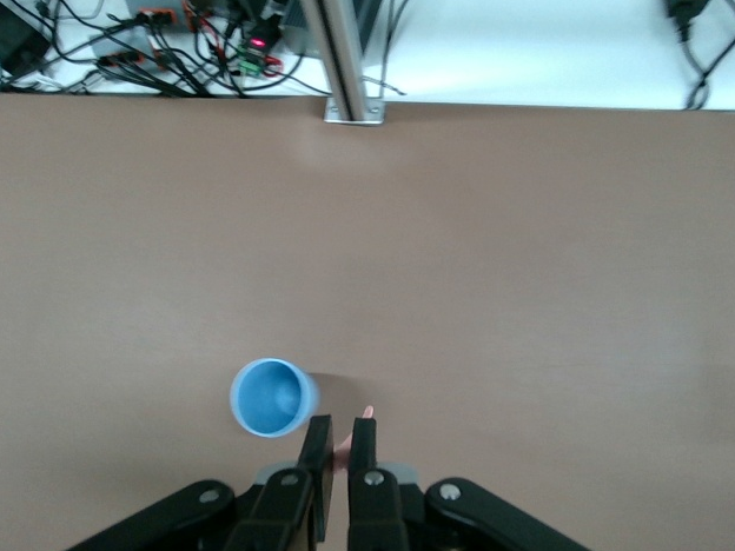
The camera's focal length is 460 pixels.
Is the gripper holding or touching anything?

A small pinkish object is visible between its jaws, but it's not clear whether they are gripping it.

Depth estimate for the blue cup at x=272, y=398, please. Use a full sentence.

The camera is separated from the blue cup at x=272, y=398 by 534 mm.

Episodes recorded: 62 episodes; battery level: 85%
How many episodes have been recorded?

62 episodes have been recorded.

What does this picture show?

A black robot gripper is over a plain tan surface near a light blue cup, with a metal post and a tangle of cables and electronics at the far edge.

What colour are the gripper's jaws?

Black

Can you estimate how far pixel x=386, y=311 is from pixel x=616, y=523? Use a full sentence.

Pixel x=616, y=523 and pixel x=386, y=311 are 345 mm apart.

